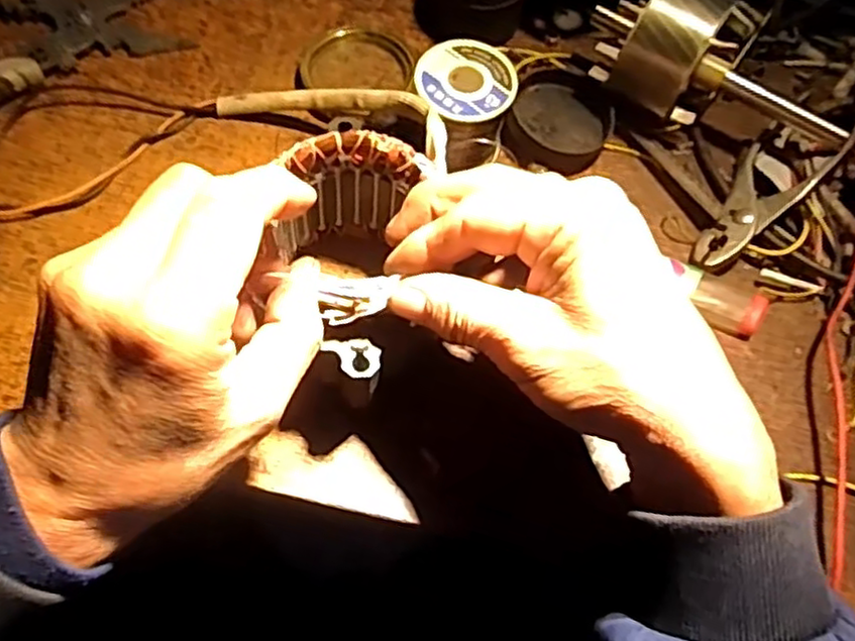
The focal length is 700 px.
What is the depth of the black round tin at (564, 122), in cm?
39.1
